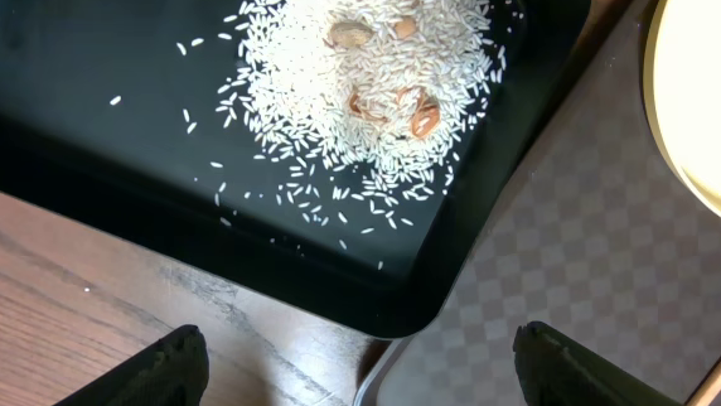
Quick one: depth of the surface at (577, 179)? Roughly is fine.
Its depth is about 22 centimetres.
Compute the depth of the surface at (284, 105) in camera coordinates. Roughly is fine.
Roughly 21 centimetres.
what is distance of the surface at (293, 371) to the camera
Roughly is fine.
It's roughly 24 centimetres from the lens.
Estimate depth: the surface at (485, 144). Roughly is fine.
Somewhere near 21 centimetres.
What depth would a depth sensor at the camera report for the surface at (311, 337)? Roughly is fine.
The depth is 24 centimetres.
